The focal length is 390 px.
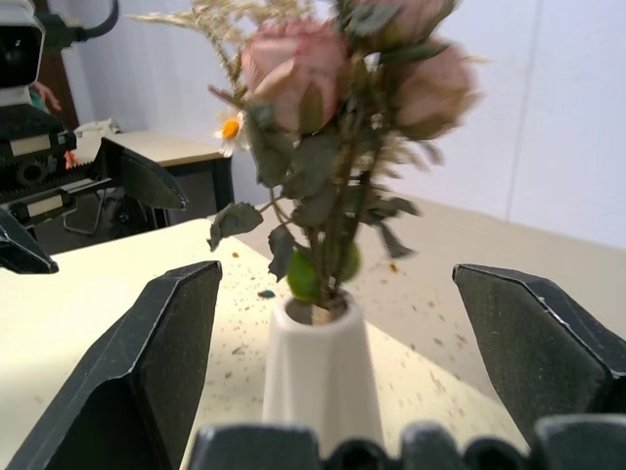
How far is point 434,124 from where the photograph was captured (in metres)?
0.14

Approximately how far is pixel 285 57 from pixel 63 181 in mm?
166

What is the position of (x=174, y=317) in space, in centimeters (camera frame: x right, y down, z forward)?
(-2.5, 1.5, 7.0)

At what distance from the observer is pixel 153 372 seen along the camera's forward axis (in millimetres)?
61

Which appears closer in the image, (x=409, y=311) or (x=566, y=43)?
(x=409, y=311)

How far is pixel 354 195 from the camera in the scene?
164 mm

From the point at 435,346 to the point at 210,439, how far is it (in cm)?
34.7

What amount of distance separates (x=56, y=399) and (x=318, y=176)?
0.375 feet

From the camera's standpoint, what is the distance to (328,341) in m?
0.18

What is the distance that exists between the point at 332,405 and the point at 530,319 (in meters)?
0.13

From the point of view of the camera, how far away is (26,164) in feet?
0.67

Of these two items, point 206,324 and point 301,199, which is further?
point 301,199

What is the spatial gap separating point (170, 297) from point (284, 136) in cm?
8.6

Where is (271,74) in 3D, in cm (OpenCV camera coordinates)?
(-1.3, -5.5, 13.5)

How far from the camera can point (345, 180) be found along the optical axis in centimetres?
15.9

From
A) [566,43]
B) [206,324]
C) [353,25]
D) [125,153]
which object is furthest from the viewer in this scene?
[566,43]

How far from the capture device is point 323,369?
18.0cm

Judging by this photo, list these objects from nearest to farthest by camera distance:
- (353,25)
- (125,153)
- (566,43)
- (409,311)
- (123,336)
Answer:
(123,336) < (353,25) < (125,153) < (409,311) < (566,43)

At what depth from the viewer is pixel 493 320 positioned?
3.43 inches

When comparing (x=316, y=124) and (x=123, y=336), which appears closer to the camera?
(x=123, y=336)

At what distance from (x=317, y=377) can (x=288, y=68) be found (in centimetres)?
13.4

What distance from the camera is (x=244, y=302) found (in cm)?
45.3

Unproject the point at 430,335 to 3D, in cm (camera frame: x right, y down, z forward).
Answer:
(11.7, 9.8, 37.3)
